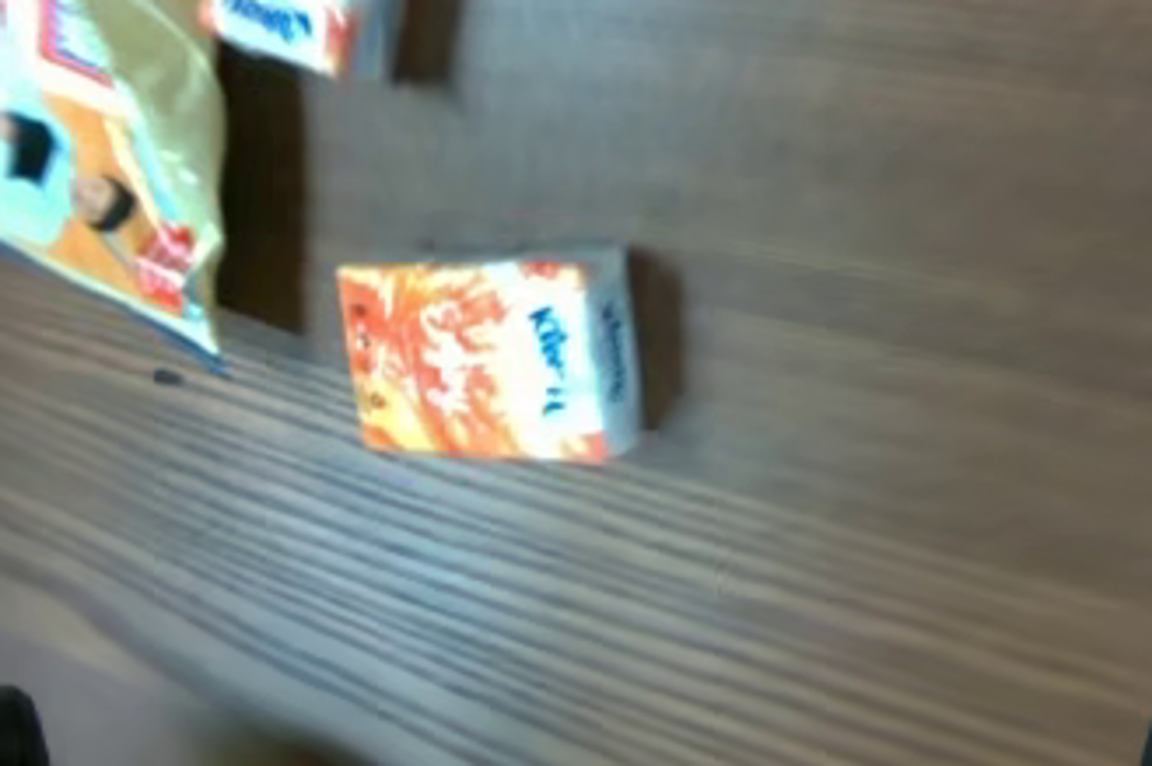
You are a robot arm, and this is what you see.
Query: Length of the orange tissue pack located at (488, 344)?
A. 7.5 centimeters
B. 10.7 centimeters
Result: A
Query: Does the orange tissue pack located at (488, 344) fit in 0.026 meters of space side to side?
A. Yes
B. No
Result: B
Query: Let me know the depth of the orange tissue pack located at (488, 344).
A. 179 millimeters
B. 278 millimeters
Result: B
